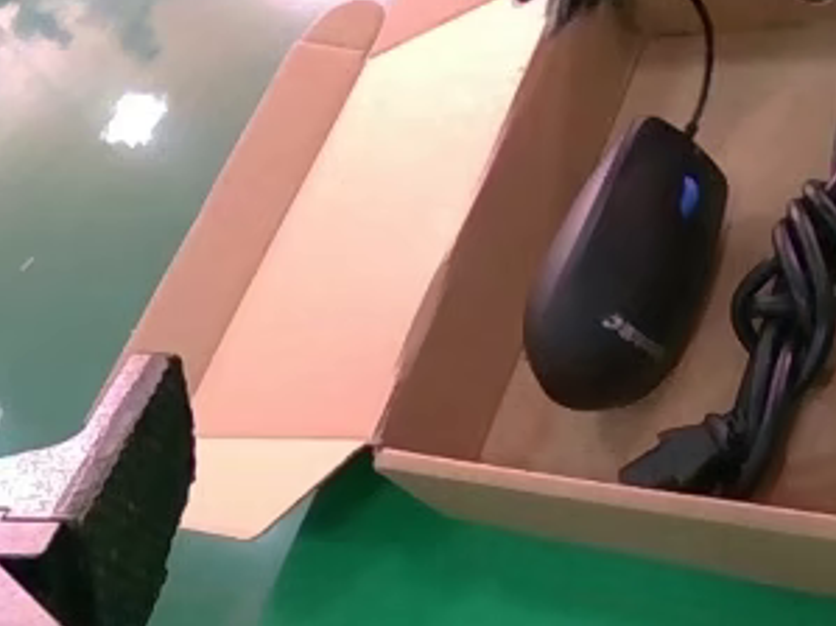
Question: Which direction of camera yaw, left or right, would bring the mouse closer to the middle of the image?
Answer: right

Question: To slide the mouse away from the centre of the photo, which side of it should you push on, right or left?
Answer: left

